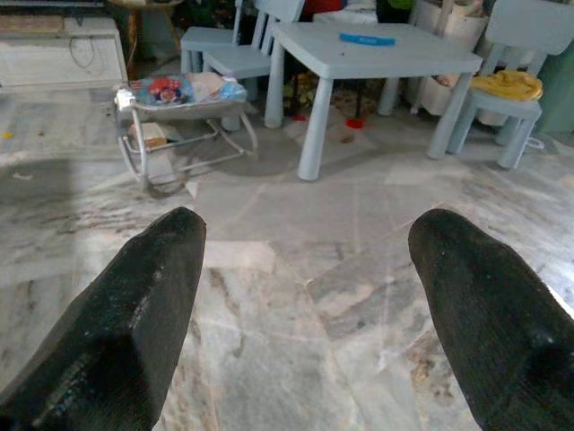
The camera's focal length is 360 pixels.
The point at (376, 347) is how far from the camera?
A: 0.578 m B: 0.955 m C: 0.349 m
B: 0.955 m

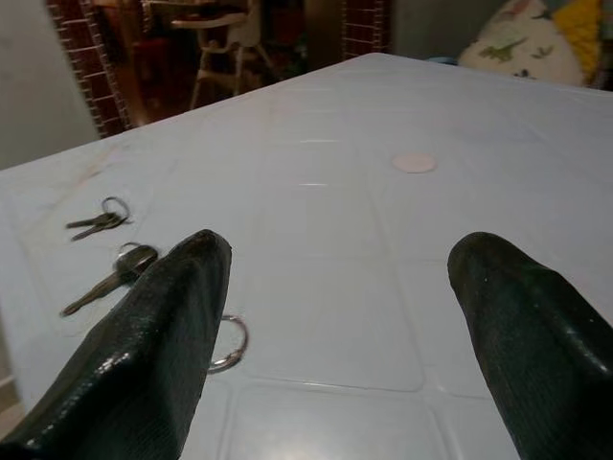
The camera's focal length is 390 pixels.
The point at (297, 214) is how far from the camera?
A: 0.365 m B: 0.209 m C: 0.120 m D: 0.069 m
A: 0.365 m

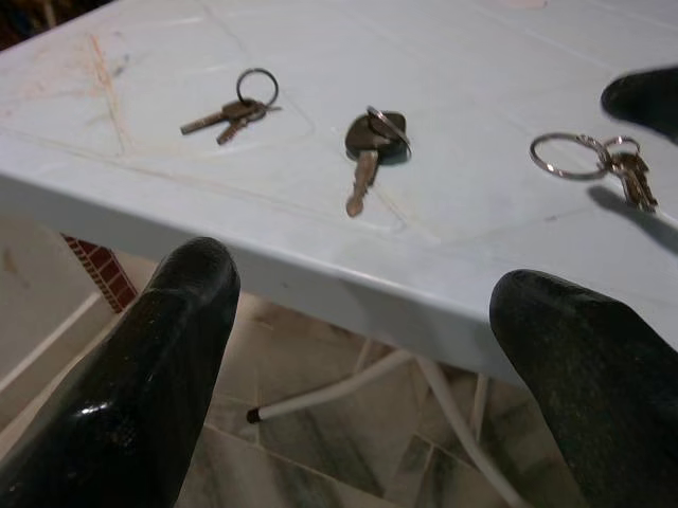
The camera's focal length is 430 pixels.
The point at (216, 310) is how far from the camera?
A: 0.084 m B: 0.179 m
A: 0.084 m

